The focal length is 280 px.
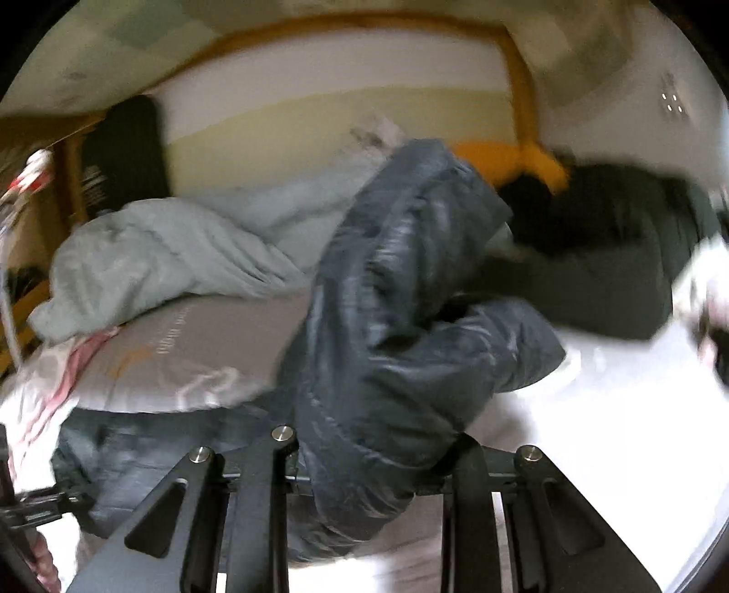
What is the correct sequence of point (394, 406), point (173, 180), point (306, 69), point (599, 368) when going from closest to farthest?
point (394, 406) → point (599, 368) → point (306, 69) → point (173, 180)

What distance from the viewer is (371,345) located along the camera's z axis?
0.225ft

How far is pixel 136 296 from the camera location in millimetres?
595

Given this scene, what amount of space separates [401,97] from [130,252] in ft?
3.463

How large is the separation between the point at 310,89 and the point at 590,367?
112.7 cm

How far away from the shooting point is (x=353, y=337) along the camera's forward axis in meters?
0.072

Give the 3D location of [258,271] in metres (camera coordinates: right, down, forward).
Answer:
(-0.243, -0.083, 0.607)

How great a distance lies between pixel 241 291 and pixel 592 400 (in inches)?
28.13

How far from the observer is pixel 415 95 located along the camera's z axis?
2.743ft

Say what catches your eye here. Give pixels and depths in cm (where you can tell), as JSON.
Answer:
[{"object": "jacket", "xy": [400, 319], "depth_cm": 7.2}, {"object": "dark coat", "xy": [614, 274]}, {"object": "bed", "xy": [614, 411]}]

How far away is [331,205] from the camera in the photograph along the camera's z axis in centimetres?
66.4

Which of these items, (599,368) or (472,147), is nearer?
(599,368)

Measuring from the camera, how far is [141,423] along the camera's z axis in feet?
0.914

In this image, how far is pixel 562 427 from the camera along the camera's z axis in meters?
0.238

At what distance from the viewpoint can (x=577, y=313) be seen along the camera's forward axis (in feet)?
1.016

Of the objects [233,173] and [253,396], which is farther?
[233,173]

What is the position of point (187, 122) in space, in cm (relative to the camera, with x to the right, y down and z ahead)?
(-67.3, -70.5, 73.5)

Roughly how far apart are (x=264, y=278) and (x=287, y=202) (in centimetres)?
20.4
